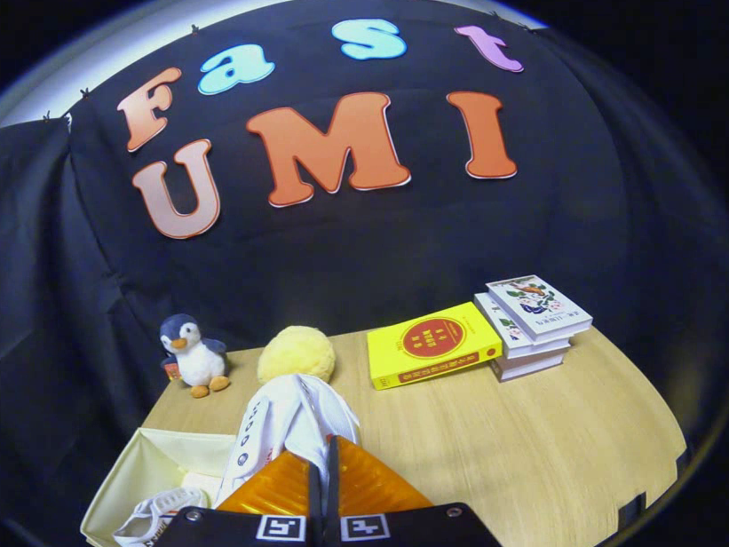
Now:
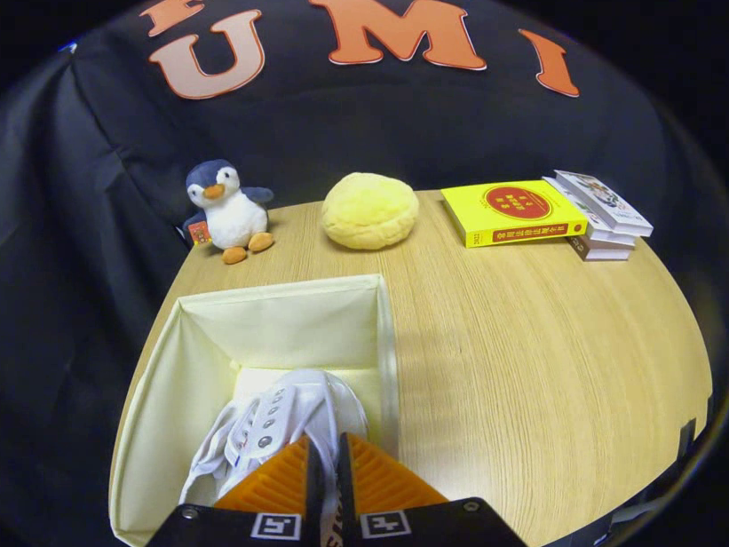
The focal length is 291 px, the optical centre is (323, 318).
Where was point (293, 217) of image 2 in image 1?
[249, 360]
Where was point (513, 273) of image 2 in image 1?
[413, 410]
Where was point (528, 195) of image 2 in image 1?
[446, 326]
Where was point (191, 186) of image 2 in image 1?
[162, 337]
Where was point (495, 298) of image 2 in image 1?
[386, 436]
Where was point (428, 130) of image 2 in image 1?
[360, 271]
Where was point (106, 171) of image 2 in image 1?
[107, 294]
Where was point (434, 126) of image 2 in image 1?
[365, 266]
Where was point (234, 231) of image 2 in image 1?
[197, 374]
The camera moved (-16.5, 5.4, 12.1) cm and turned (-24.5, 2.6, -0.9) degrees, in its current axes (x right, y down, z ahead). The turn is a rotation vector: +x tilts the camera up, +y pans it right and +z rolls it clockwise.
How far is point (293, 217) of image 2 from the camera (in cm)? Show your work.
Match in image 1: (249, 360)
Lens distortion: too large to triangulate
Estimated depth ≈ 59.3 cm
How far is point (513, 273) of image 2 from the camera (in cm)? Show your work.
Match in image 1: (413, 410)
Lens distortion: too large to triangulate
Estimated depth ≈ 38.0 cm
